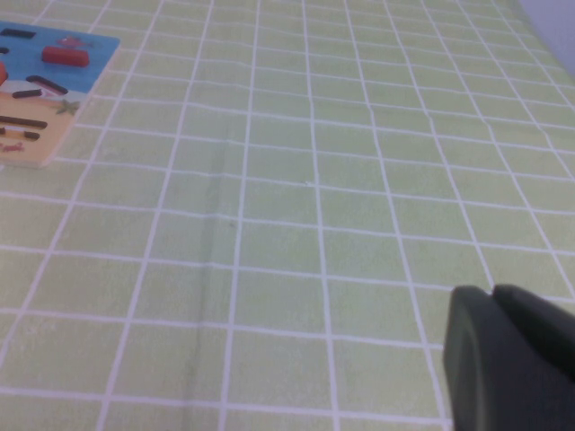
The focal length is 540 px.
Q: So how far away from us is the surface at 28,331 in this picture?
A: roughly 24.1 centimetres
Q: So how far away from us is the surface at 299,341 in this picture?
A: roughly 25.6 centimetres
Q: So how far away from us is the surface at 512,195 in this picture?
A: roughly 36.8 centimetres
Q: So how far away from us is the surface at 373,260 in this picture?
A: roughly 30.3 centimetres
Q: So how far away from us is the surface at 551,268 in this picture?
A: roughly 31.8 centimetres
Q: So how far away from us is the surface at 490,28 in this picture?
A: roughly 59.7 centimetres
